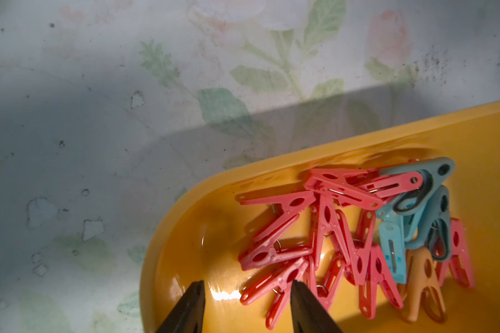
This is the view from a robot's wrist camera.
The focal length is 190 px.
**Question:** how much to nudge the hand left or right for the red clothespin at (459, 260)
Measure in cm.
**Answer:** right: 17.5

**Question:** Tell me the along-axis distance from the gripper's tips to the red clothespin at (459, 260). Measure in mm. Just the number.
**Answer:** 46

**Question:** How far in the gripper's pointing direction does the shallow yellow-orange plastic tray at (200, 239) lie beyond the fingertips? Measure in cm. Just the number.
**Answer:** 4.1

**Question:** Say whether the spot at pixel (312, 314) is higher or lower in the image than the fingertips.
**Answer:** Lower

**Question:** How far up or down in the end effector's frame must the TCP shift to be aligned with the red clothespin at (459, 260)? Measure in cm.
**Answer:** down: 3.9

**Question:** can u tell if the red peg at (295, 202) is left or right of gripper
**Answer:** right

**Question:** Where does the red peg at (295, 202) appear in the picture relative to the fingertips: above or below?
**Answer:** Above

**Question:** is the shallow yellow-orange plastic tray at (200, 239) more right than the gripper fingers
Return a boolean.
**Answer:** False

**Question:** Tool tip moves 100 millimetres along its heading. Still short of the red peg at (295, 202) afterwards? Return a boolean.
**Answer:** False

